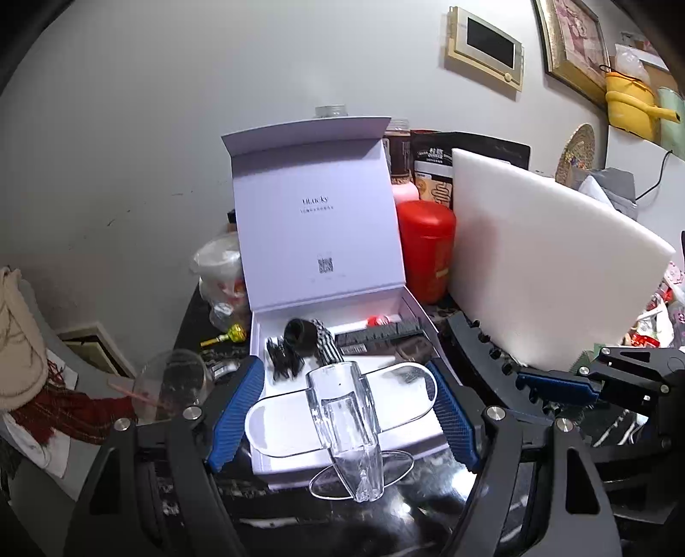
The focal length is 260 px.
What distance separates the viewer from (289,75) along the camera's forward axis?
0.364m

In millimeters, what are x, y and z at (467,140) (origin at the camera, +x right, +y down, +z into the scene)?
(207, -246, 346)

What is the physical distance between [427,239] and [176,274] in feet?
1.816

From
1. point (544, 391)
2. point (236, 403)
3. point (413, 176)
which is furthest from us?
point (413, 176)

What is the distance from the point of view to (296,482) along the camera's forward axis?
0.685 ft

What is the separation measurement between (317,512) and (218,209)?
1.765ft

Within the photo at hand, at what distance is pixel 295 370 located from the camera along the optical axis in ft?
1.054

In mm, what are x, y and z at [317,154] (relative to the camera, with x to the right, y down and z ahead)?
(-34, -192, 338)

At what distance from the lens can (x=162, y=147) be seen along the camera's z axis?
382 mm

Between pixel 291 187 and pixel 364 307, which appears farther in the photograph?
pixel 364 307

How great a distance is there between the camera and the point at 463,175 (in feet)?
1.031

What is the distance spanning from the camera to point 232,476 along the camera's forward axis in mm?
214

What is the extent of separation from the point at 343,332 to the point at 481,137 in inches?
15.04

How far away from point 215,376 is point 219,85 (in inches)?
19.54

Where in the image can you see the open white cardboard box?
(285, 465)

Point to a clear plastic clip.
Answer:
(348, 421)

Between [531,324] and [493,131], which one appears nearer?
[531,324]

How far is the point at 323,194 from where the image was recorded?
0.345m

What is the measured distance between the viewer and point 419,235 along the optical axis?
35.3 cm
